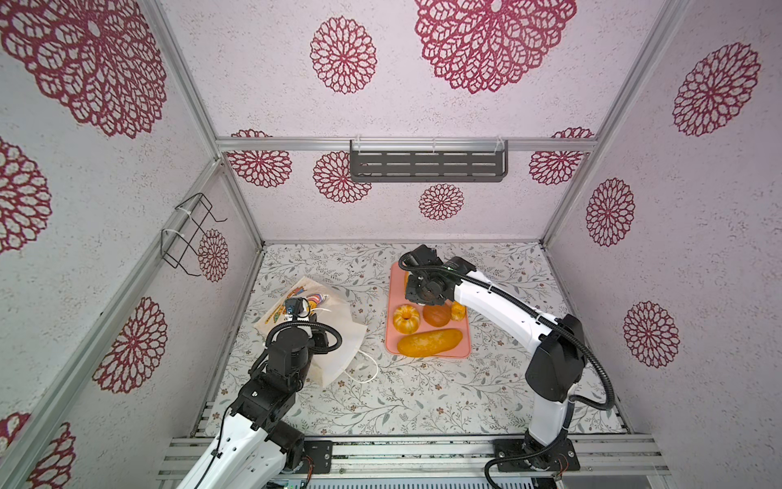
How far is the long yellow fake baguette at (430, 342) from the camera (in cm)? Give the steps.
Edges: (398, 351), (463, 334)
Physical size ≈ 20.7 cm
Size in the image = √((463 - 398)² + (351 - 334)²) = 67 px
Focal length ≈ 300 px
Depth = focal length · physical size / size in the image = 300 · 20.7 / 67 = 92.7 cm
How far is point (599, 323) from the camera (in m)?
0.983
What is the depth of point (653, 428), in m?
0.789
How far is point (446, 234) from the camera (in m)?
1.271
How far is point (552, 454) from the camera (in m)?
0.632
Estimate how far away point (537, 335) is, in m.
0.487
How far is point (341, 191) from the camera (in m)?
1.105
